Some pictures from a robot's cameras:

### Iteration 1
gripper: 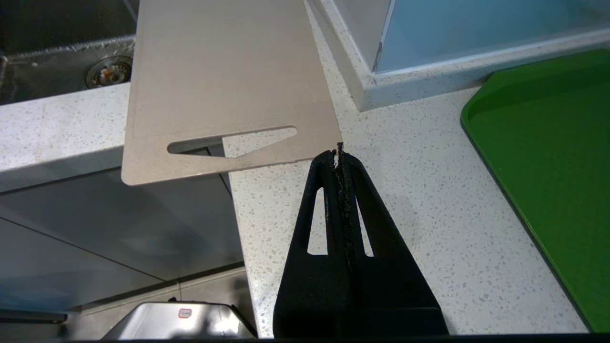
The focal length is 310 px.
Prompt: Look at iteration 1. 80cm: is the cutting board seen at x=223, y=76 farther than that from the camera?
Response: No


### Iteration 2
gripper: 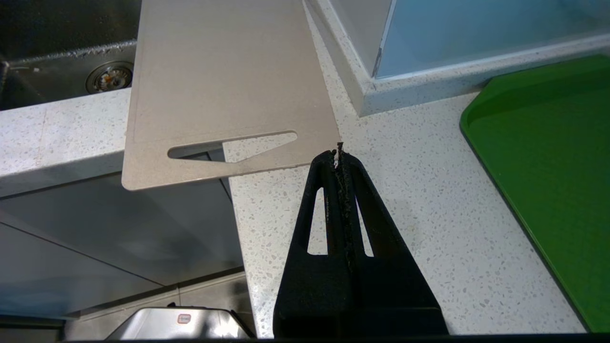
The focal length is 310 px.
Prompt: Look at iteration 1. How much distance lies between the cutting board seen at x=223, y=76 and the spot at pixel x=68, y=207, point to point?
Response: The distance of the cutting board seen at x=223, y=76 from the spot at pixel x=68, y=207 is about 31.7cm.

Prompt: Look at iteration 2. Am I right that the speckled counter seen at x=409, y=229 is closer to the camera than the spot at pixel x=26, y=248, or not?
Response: Yes

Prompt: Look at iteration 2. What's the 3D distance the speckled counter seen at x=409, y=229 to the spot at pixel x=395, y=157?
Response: distance from the speckled counter seen at x=409, y=229 to the spot at pixel x=395, y=157 is roughly 8.5cm

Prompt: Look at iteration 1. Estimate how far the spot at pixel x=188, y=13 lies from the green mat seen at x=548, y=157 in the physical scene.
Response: As the crow flies, the green mat seen at x=548, y=157 to the spot at pixel x=188, y=13 is 50.3cm.

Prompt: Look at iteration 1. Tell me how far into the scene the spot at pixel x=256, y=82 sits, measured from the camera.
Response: The z-distance from the camera to the spot at pixel x=256, y=82 is 38.6cm.

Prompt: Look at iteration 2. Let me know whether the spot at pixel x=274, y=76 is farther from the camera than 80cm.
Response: No

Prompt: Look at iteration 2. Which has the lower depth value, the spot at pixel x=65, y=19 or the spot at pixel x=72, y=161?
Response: Between the spot at pixel x=65, y=19 and the spot at pixel x=72, y=161, the one that comes first in depth is the spot at pixel x=72, y=161.

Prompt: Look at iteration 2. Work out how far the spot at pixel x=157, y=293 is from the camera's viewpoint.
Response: As far as I can tell, the spot at pixel x=157, y=293 is 115.8cm from the camera.

